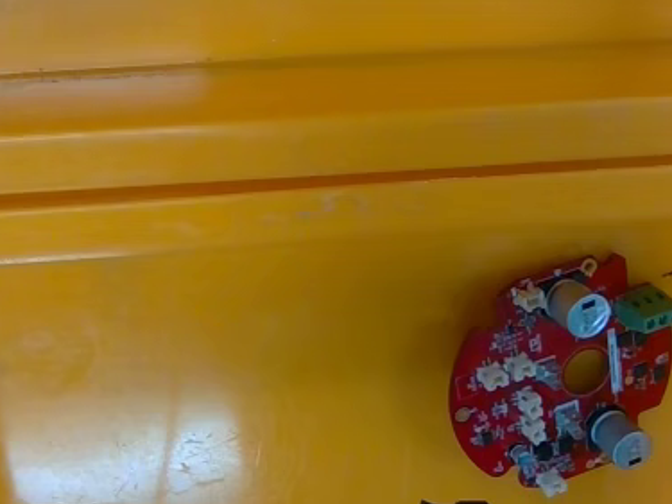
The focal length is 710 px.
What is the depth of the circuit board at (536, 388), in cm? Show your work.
Physical span ~ 7.4 cm
Opposite edges: (460, 441), (625, 328)
Apparent span = sqrt((625 - 460)**2 + (441 - 328)**2) = 200 px
Depth = focal length * physical span / apparent span = 710 * 7.4 / 200 = 26.3 cm
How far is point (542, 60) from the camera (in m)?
0.222
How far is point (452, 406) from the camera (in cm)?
25.4
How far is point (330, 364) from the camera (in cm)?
26.2
